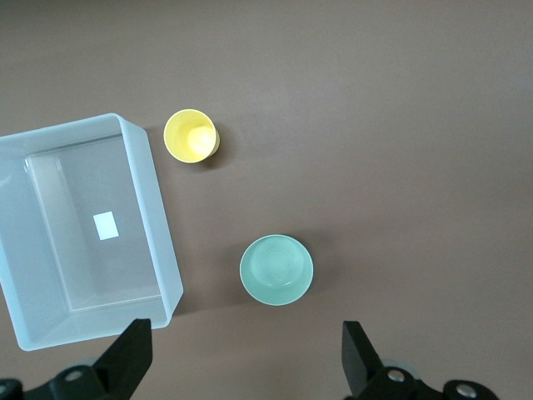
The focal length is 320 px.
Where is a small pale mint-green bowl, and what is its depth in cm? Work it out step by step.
Pixel: (276, 262)
Edge pixels: (240, 270), (312, 270)
Apparent size = 312 - 240 = 72 px
Physical size ≈ 12.4 cm
Distance from the camera = focal length * physical size / apparent size = 320 * 12.4 / 72 = 55.1 cm
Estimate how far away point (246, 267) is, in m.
0.562
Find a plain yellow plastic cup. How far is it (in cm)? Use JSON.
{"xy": [191, 137], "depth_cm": 54.4}
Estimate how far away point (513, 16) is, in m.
0.508
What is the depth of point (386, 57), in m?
0.522
